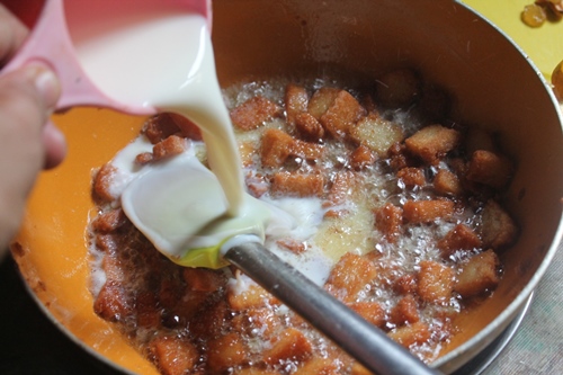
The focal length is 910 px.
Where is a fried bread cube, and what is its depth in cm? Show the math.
Pixel: (297, 185)
Edge pixels: (271, 184), (323, 186)
Apparent span = sqrt((323 - 271)**2 + (186 - 184)**2) = 52 px
Physical span ~ 2.1 cm
Distance = focal length * physical span / apparent span = 910 * 2.1 / 52 = 36.8 cm
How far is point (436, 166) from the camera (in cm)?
37.4
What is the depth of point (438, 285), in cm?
33.2
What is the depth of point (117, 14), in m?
0.302
